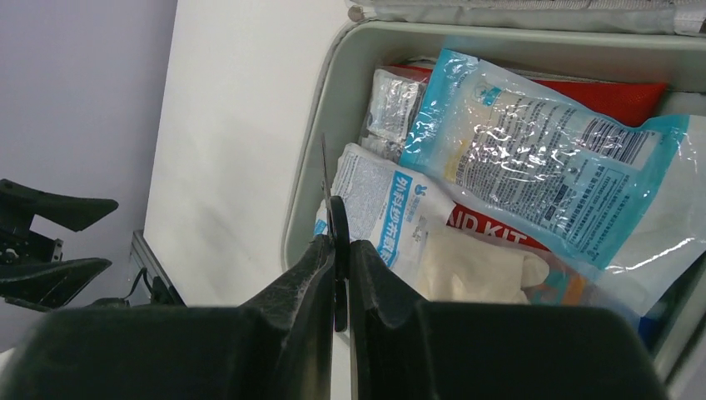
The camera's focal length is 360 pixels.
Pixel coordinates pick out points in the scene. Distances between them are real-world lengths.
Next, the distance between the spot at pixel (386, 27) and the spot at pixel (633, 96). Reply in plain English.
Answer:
About 15 centimetres.
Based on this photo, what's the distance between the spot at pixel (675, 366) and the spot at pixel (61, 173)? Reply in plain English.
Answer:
96 centimetres
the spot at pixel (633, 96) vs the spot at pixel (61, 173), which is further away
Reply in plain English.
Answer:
I'd go with the spot at pixel (61, 173).
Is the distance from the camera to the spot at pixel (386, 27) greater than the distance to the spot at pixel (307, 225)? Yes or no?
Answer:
No.
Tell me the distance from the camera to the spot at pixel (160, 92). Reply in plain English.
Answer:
81 centimetres.
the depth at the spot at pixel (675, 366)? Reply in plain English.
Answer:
16 centimetres from the camera.
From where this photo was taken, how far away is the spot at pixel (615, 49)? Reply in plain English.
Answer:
Looks like 16 centimetres.
